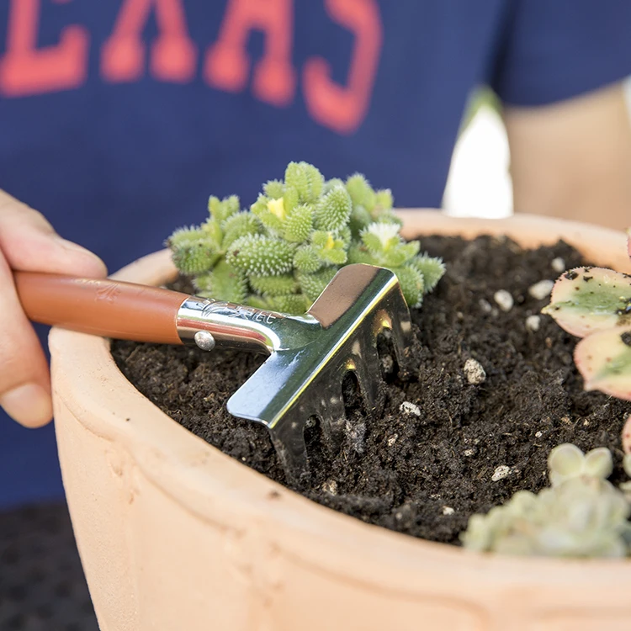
<question>If I'm looking through this camera, how far away is the wooden handle located at (101, 307) in centimeters?</question>
<answer>Roughly 37.6 cm.</answer>
<question>the depth at the fuzzy cactus-like succulent located at (298, 243) in centimeters?</question>
<answer>Its depth is about 39.3 cm.</answer>
<question>Farther one, the surface at (143, 76) or the garden hand rake located at (250, 328)?</question>
<answer>The surface at (143, 76) is further away.</answer>
<question>What's the camera depth reading for the metal ferrule located at (244, 325) in centimeters?</question>
<answer>The depth is 35.2 cm.</answer>
<question>If you measured straight from the metal ferrule located at (244, 325) to the wooden handle located at (101, 307) with a ruler, what would you get in centimeters?</question>
<answer>Approximately 5.7 cm.</answer>
<question>Not the pixel distance, the real one: how far is the surface at (235, 370) from the surface at (143, 76) in centimeters?</question>
<answer>Around 25.6 cm, point to point.</answer>
<question>How far back from the lens is the surface at (235, 370) in centimeters?</question>
<answer>Maybe 38.4 cm.</answer>
